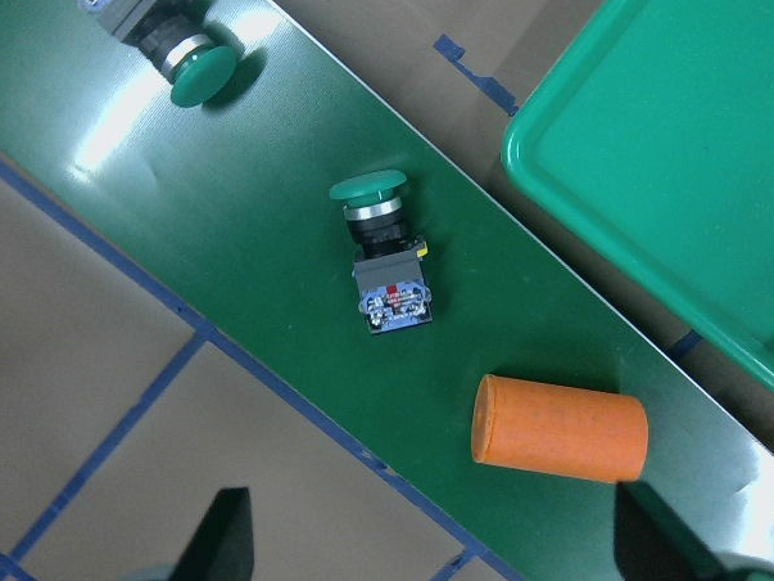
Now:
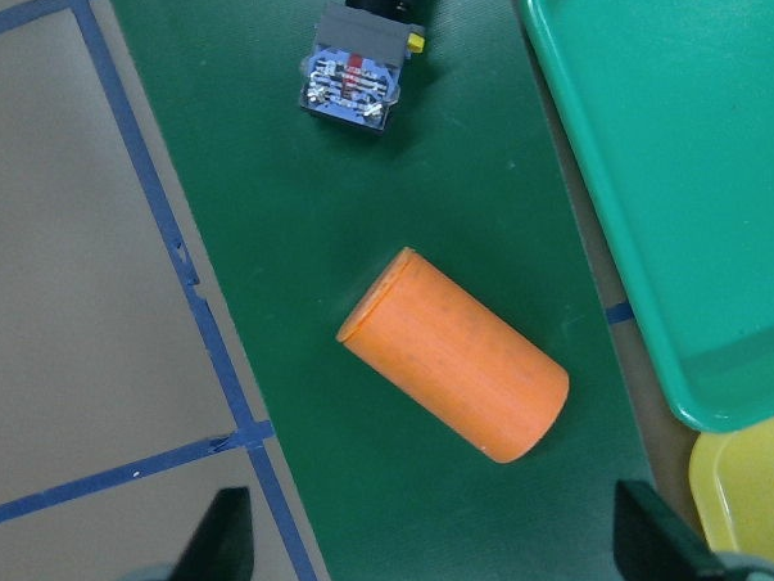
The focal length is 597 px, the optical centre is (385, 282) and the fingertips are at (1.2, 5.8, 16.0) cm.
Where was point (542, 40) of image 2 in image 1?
[527, 186]
